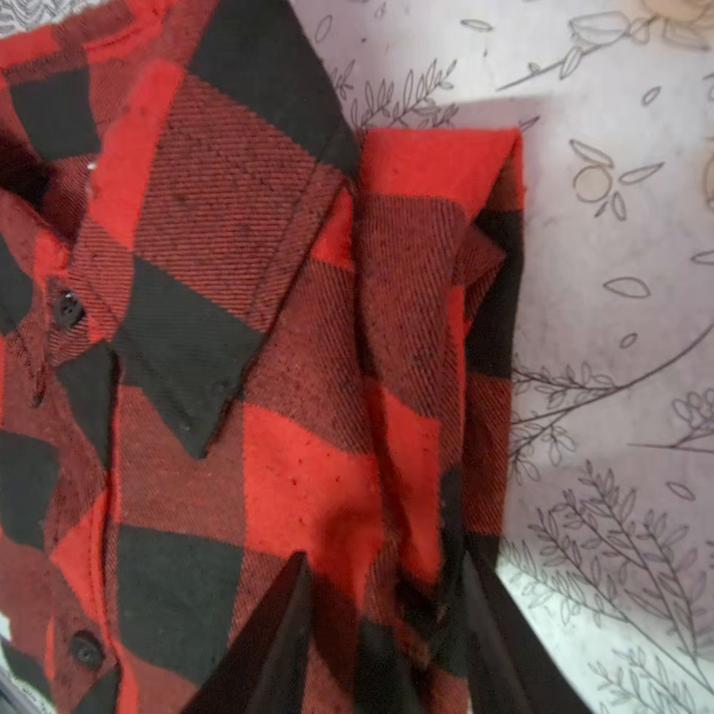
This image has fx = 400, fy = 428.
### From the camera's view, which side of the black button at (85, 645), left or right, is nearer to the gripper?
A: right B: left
A: right

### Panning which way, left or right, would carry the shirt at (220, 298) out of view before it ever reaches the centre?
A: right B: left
A: right

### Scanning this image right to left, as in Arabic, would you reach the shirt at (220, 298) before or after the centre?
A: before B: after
B: after

